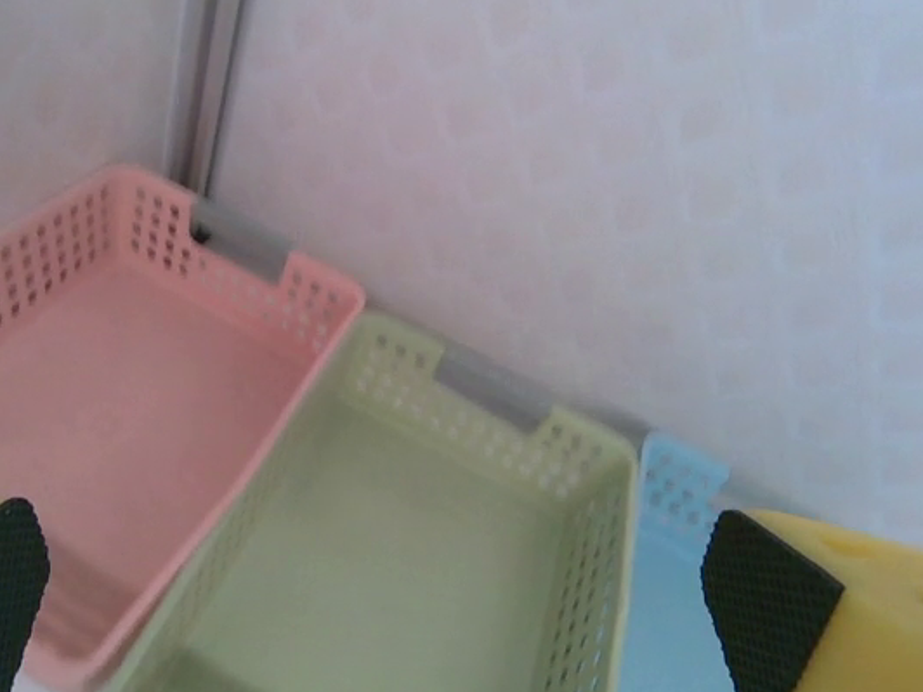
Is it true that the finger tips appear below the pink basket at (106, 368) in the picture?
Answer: yes
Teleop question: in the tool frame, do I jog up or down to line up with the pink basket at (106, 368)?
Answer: down
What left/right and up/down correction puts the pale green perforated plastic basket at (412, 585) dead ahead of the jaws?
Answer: right 0.022m / down 0.272m
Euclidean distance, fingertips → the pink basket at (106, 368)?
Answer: 0.410m
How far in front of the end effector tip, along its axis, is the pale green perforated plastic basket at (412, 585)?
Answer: 0.223m
